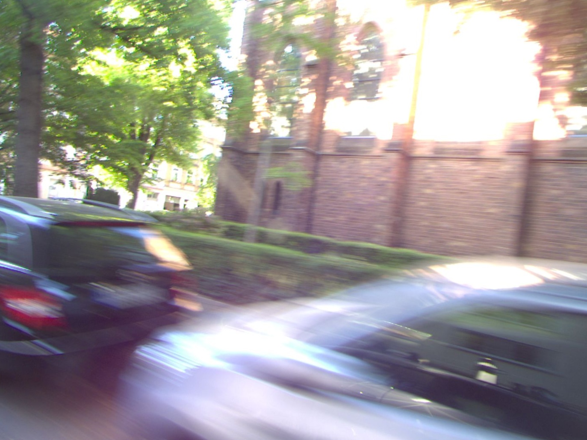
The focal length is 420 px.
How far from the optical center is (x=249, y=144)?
2406 cm

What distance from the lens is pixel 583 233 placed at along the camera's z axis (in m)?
14.3

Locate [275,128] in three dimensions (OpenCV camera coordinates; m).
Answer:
(-0.40, -2.07, 10.11)

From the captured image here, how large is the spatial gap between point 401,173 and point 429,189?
1365 millimetres

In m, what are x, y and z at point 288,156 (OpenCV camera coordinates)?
(-0.22, -3.19, 22.34)

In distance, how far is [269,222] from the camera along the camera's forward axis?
895 inches

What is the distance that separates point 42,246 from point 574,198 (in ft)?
53.9

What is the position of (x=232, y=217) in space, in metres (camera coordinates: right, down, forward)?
(-3.33, -0.12, 23.71)

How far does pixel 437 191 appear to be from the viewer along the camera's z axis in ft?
57.5

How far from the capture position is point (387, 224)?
57.2 ft

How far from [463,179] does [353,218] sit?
526 centimetres

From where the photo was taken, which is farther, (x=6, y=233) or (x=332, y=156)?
(x=332, y=156)

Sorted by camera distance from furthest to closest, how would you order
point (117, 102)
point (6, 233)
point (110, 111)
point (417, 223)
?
1. point (110, 111)
2. point (117, 102)
3. point (417, 223)
4. point (6, 233)

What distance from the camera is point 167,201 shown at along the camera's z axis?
184 ft

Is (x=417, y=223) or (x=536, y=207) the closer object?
(x=536, y=207)

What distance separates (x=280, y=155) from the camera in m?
22.6

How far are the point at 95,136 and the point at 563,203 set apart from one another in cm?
1975

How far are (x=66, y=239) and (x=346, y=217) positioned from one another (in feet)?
56.1

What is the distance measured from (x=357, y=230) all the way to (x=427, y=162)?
4299 millimetres

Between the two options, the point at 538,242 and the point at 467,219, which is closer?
the point at 538,242

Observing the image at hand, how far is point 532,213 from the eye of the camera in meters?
15.3

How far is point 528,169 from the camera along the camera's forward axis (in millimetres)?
15414

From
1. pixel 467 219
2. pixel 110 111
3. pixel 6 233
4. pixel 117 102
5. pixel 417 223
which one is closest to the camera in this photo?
pixel 6 233
